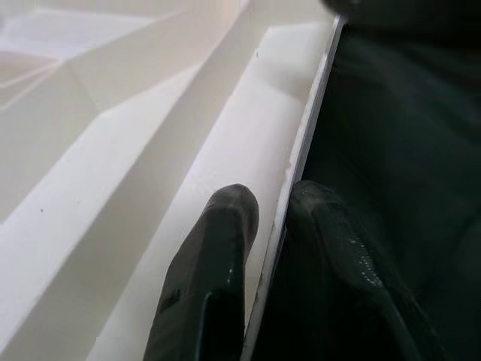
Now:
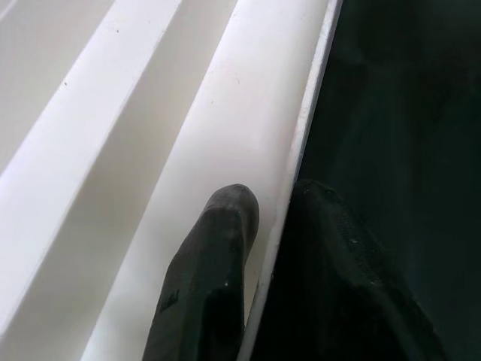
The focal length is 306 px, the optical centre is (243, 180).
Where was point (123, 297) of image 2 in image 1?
out of view
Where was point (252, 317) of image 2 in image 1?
on the gripper
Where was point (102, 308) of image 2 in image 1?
out of view
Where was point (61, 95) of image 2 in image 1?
out of view
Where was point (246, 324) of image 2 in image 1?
on the gripper
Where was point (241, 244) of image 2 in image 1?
on the gripper
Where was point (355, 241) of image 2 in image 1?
on the gripper
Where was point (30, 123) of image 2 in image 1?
out of view
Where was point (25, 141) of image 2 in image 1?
out of view
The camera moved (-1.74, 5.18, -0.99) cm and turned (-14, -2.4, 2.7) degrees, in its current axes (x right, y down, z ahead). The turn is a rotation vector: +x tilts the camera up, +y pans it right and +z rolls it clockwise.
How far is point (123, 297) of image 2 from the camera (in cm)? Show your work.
Match in image 1: out of view, so can't triangulate
Depth ≈ 12.1 cm
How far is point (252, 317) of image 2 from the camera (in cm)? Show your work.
Match in image 1: it moves with the camera, so can't triangulate
Depth ≈ 6.9 cm
